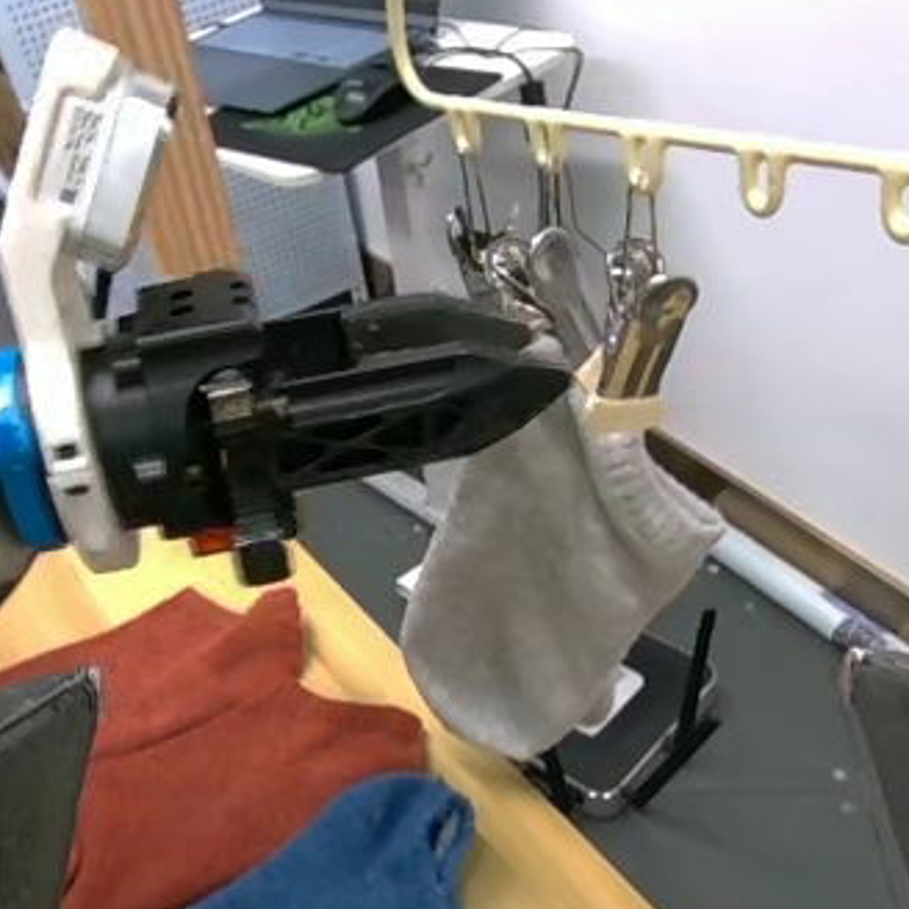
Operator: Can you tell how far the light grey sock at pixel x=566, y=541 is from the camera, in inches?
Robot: 13.6
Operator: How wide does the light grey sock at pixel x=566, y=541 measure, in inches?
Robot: 2.9
